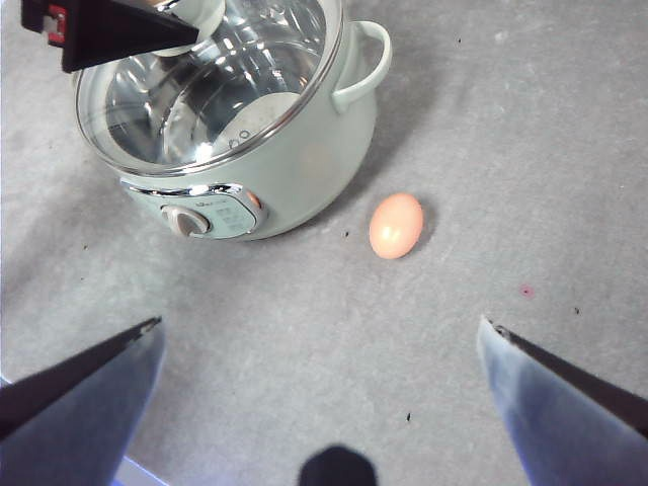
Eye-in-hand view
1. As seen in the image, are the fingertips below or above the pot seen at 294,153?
below
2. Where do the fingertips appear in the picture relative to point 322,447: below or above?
above
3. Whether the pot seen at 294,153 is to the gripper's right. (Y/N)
N
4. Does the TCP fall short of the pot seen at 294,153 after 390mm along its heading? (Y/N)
N
